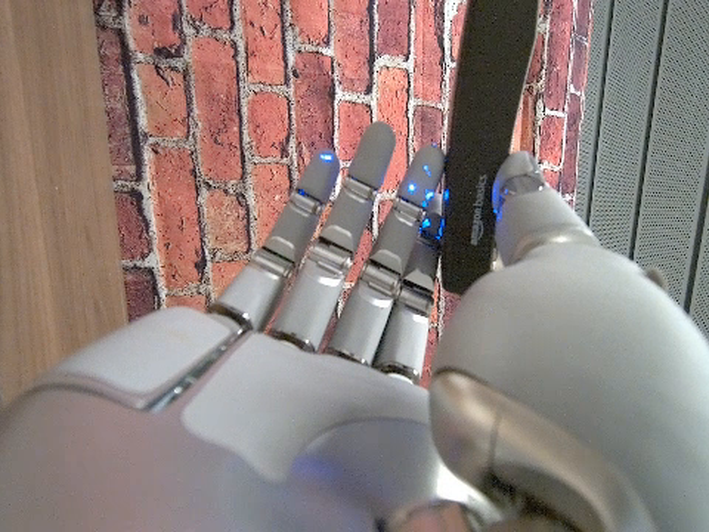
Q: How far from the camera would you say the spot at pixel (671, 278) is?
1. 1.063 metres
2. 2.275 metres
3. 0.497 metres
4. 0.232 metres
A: 1
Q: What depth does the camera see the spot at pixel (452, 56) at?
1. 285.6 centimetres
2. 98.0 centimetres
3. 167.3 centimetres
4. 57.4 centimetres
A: 4
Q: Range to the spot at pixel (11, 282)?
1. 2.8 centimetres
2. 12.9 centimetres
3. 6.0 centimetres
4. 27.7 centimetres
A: 4
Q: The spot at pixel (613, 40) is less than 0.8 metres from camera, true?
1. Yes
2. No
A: 2
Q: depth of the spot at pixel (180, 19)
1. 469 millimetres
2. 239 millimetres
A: 1
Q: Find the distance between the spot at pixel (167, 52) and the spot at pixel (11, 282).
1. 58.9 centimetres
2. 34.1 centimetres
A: 2
